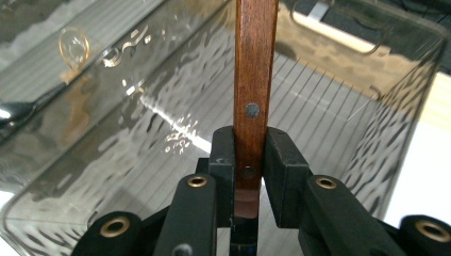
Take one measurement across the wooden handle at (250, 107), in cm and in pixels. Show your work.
Actual span: about 1.2 cm
Edges: (234, 106), (267, 109)
Apparent span = sqrt((267 - 234)^2 + (109 - 106)^2) = 33 px
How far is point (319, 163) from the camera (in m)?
0.199
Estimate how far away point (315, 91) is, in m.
0.231
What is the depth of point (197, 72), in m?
0.233
